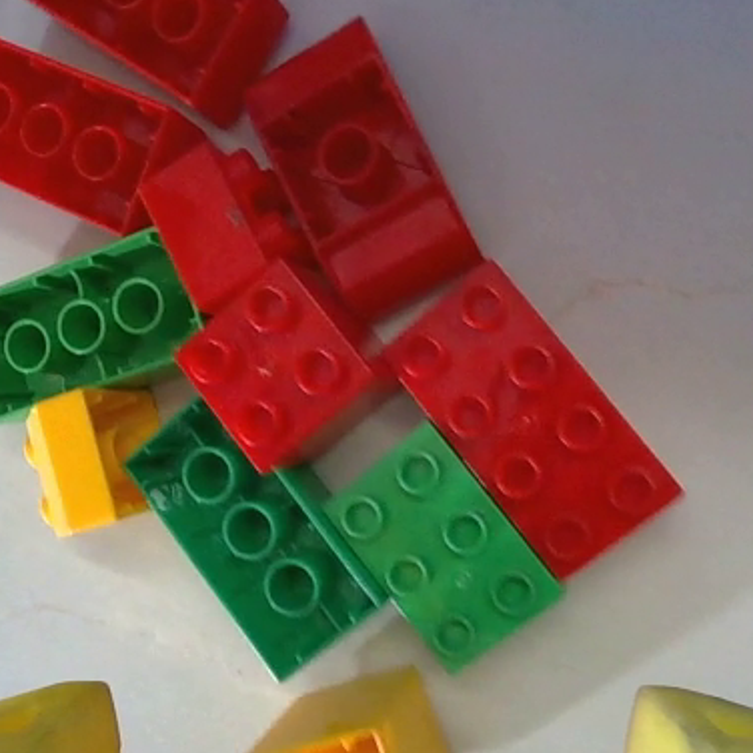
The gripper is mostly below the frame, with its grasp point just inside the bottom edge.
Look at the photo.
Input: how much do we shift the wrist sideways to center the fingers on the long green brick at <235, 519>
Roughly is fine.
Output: left by 3 cm
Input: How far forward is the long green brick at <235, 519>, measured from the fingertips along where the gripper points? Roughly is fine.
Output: 8 cm
